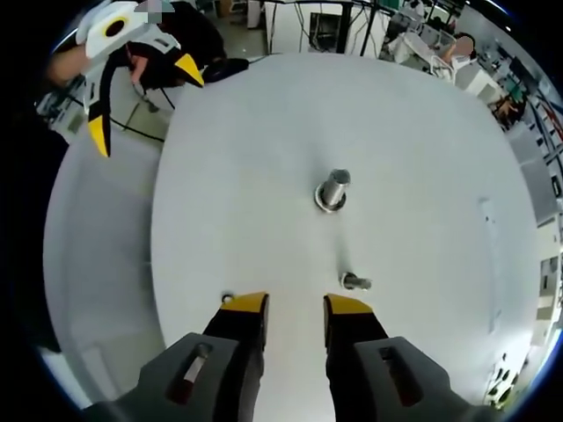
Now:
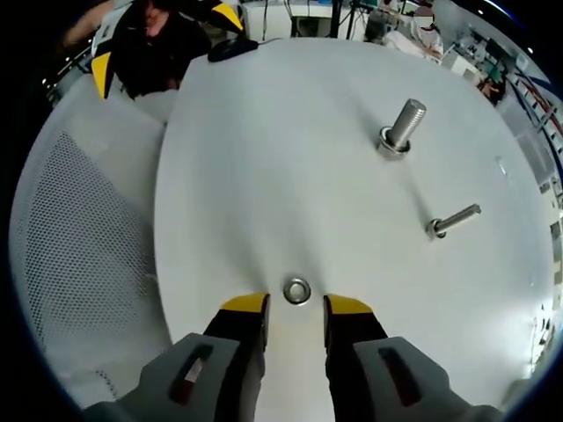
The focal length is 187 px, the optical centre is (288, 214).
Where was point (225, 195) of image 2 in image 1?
[194, 229]
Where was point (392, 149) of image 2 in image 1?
[324, 208]
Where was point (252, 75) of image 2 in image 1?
[234, 107]
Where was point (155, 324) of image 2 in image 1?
[147, 303]
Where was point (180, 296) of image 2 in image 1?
[164, 289]
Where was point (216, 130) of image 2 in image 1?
[195, 170]
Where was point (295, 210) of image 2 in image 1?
[235, 248]
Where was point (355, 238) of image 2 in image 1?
[272, 275]
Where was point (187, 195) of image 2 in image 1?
[172, 223]
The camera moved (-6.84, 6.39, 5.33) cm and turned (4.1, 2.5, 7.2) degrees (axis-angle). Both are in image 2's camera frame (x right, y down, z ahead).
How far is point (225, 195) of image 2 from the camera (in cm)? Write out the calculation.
In image 1: (194, 229)
Lens distortion: too large to triangulate
Estimated depth ≈ 15.0 cm
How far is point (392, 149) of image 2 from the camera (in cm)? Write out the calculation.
In image 1: (324, 208)
Lens distortion: too large to triangulate
Estimated depth ≈ 14.9 cm
